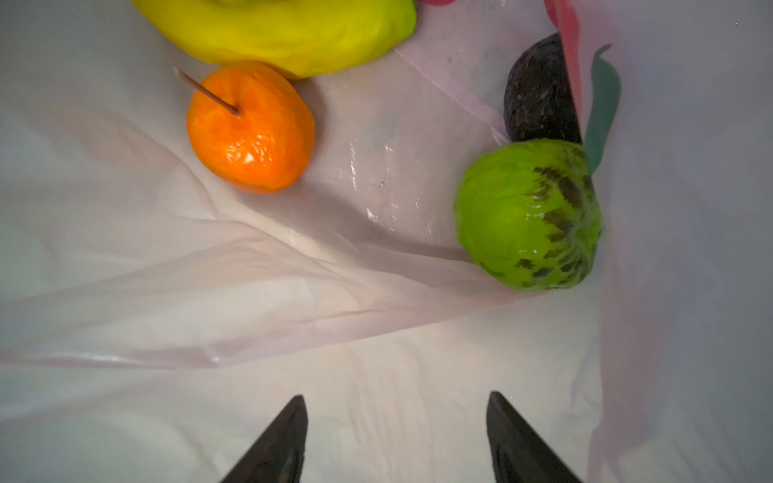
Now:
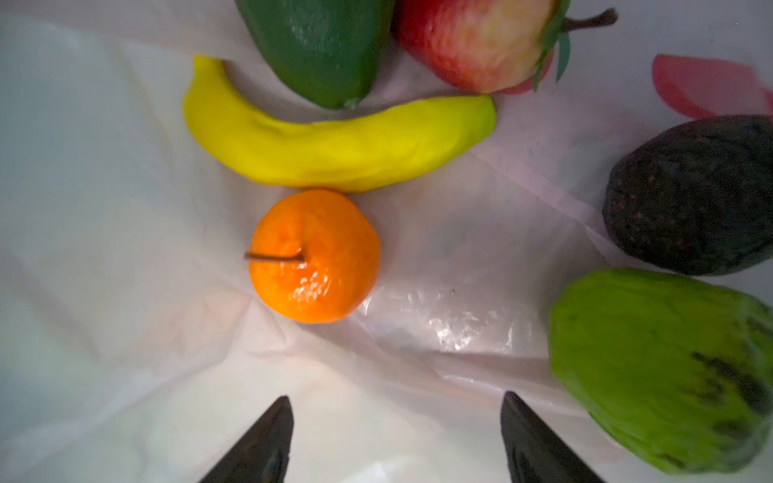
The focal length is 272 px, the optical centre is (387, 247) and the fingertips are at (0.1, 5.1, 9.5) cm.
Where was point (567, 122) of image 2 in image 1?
[480, 36]
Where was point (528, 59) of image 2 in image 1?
out of view
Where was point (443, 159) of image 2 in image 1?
[370, 49]
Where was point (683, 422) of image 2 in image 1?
[525, 220]
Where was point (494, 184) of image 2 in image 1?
[419, 86]
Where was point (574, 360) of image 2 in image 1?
[467, 209]
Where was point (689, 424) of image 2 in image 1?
[529, 220]
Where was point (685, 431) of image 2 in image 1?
[527, 227]
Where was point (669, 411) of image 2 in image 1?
[517, 215]
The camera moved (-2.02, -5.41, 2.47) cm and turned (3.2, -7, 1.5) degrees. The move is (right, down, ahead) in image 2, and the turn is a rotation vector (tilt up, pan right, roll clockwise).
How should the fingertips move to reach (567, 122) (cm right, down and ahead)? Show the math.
Match in image 1: (480, 36)
Lens distortion: small, but non-square pixels can throw off triangulation
Estimated depth ≈ 14.4 cm
Right of the camera ≈ 9.6 cm
Down from the camera ≈ -6.2 cm
Offset = (right, down, depth) - fingertips = (9.6, -6.2, 14.4) - (0.1, 5.1, 9.5) = (9.5, -11.3, 4.9) cm
Between the fingers? no
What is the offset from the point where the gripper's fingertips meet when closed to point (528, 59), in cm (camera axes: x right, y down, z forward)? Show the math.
Match in image 1: out of view, so can't triangulate
Estimated depth ≈ 10.8 cm
Right of the camera ≈ 5.6 cm
Down from the camera ≈ -7.0 cm
Offset = (right, down, depth) - fingertips = (5.6, -7.0, 10.8) - (0.1, 5.1, 9.5) = (5.5, -12.1, 1.3) cm
Between the fingers? no
